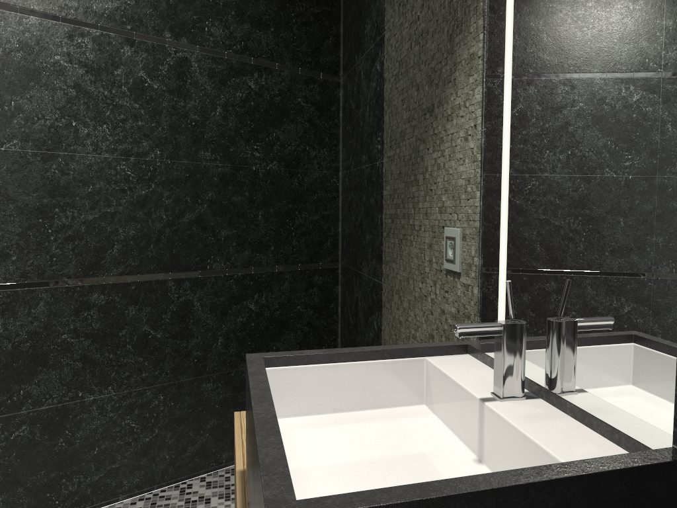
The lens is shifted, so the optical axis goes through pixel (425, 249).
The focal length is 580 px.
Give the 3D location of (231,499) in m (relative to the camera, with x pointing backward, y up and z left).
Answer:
(-2.79, -1.20, 0.94)

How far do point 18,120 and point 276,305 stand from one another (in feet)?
4.90

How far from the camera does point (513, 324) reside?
117cm

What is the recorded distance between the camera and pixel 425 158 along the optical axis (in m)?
2.02

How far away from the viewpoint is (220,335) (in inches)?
120

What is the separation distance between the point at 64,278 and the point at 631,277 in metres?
2.49

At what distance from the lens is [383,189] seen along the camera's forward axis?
8.49ft

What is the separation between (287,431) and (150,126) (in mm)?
1996

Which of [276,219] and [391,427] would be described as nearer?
[391,427]

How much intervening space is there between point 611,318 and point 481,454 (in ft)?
1.36

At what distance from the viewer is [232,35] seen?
9.84ft

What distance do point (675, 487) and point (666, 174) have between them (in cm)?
46

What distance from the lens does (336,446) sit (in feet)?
4.09

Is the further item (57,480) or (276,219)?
(276,219)

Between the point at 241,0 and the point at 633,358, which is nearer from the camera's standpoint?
the point at 633,358

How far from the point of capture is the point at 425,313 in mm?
2034

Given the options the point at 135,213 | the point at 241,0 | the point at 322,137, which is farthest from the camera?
the point at 322,137

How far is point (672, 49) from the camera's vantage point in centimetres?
84

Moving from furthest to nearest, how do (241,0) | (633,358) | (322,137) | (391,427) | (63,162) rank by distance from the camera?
(322,137) → (241,0) → (63,162) → (391,427) → (633,358)

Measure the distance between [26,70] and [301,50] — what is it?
53.8 inches

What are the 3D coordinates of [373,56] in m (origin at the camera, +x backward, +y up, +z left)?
(-2.75, 0.92, 0.25)

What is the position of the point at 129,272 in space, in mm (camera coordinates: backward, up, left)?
(-2710, -106, 1388)

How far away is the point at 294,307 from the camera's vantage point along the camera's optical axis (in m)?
3.37
